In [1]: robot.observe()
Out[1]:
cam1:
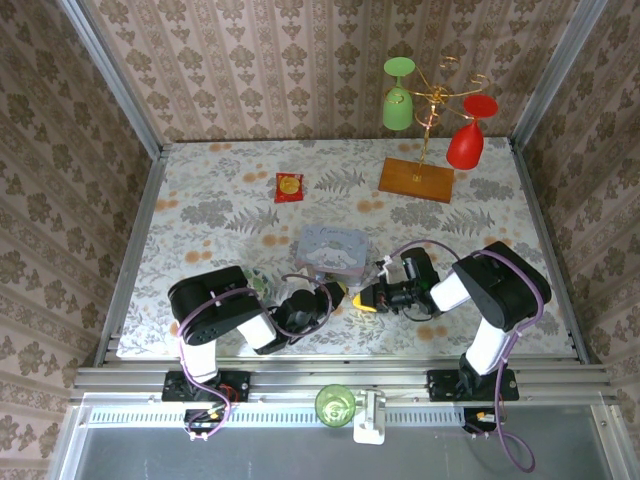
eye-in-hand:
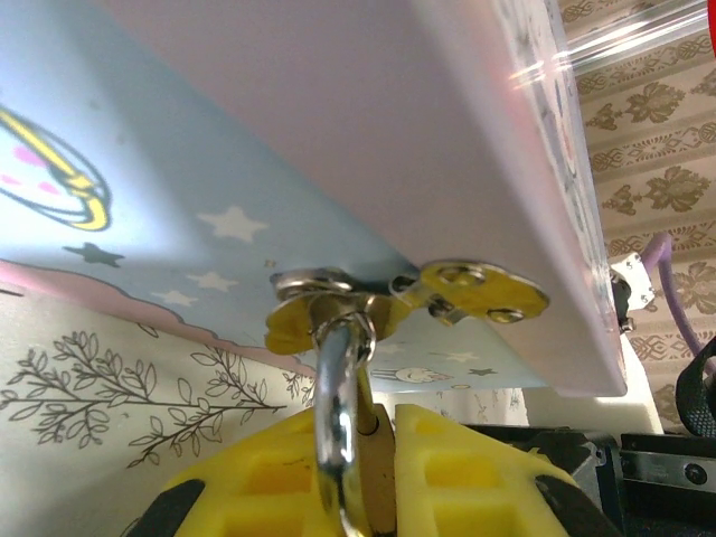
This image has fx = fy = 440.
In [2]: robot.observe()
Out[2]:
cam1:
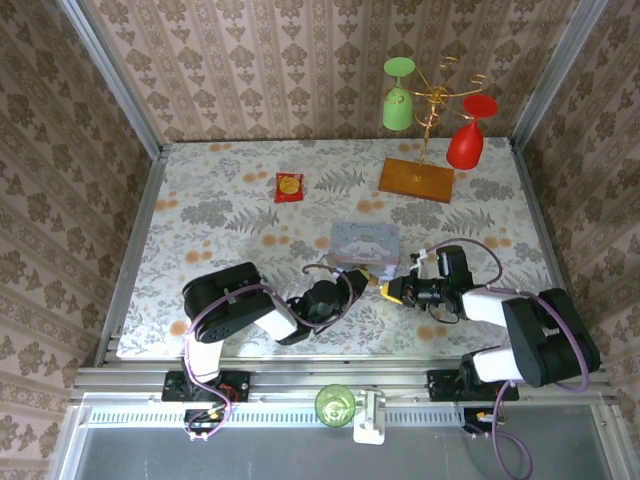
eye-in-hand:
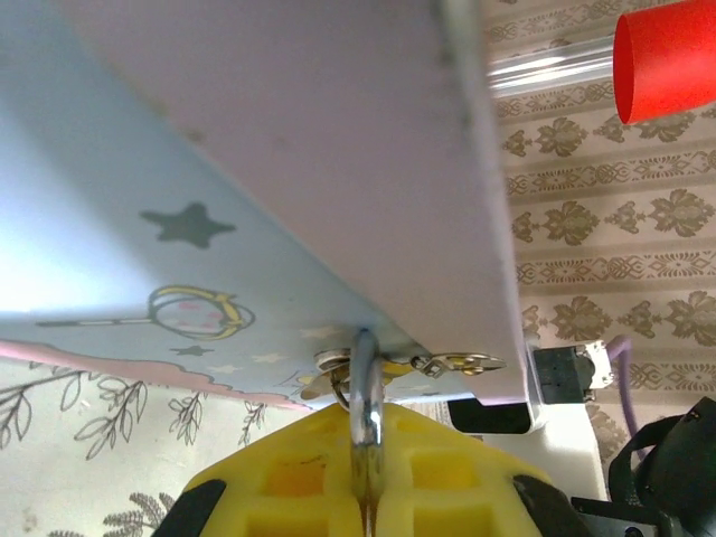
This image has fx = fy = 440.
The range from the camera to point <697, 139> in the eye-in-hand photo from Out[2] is 0.591 m.
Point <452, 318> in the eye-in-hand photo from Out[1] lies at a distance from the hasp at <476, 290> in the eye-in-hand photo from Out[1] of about 0.009 m.
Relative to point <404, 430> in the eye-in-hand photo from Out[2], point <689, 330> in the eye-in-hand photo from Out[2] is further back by 0.453 m.
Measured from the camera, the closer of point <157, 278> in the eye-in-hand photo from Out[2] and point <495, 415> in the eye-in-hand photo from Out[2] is point <157, 278> in the eye-in-hand photo from Out[2].
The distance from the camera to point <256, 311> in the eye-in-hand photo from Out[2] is 0.069 m.
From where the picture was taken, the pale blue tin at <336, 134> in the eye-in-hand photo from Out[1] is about 0.038 m away.
